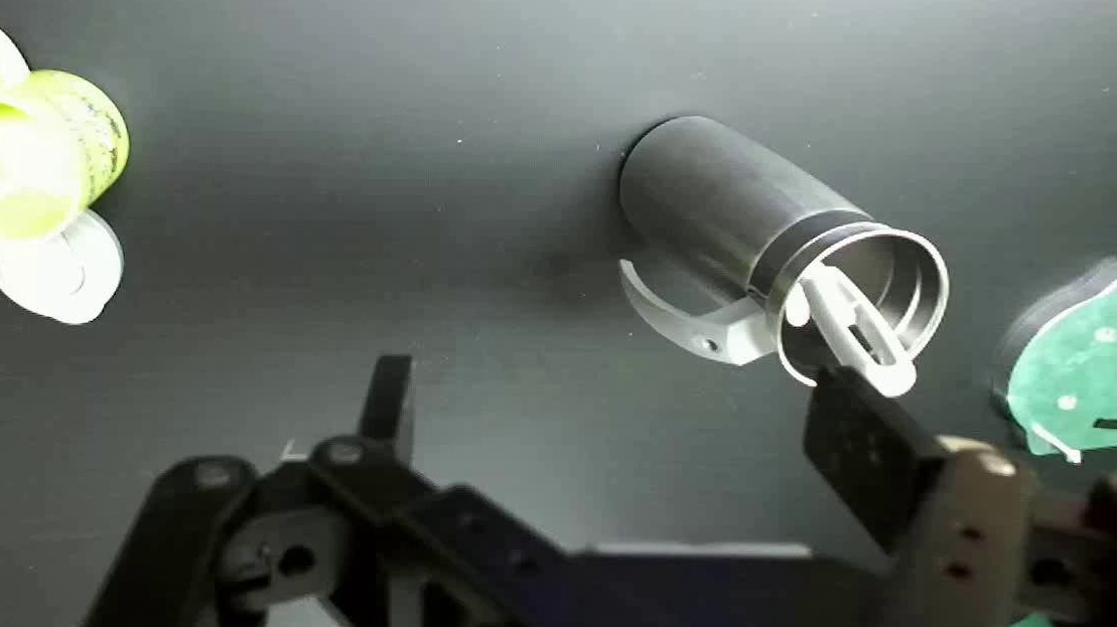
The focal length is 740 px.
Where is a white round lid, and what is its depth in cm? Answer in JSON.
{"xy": [64, 275], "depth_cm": 50.8}
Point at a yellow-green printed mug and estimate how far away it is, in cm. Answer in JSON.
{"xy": [19, 159], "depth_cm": 45.2}
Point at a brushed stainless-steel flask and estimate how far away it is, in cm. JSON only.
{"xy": [725, 188], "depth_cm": 41.6}
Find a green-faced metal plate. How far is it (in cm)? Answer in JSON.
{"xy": [1067, 365], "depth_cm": 65.5}
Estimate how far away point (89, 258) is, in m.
0.51
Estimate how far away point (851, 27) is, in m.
0.52
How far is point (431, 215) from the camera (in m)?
0.54
